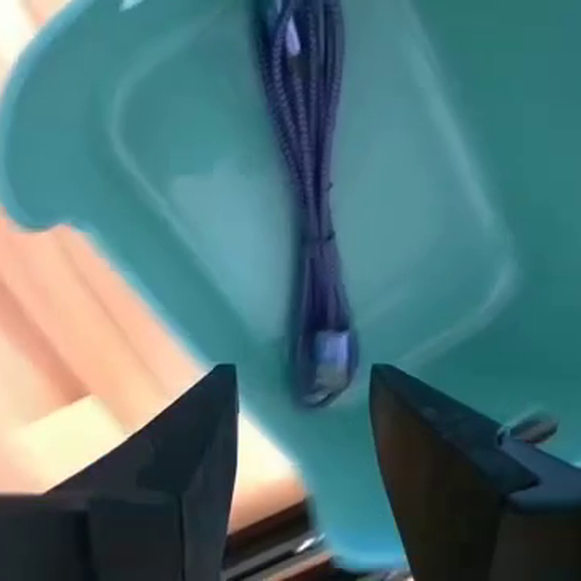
Prompt: How far left/right must the TCP travel to sit in line with the teal bin at column 555, row 208?
Response: The arm's lateral step to align the jaws with the teal bin at column 555, row 208 is 10 centimeters to the right.

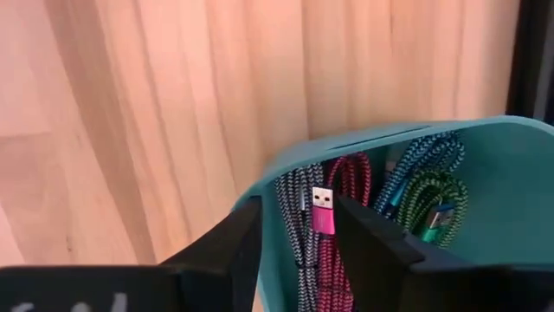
Prompt: How far left/right must the TCP travel to sit in line with the teal bin at column 485, row 165?
Response: The arm's lateral step to align the jaws with the teal bin at column 485, row 165 is 11 centimeters to the right.

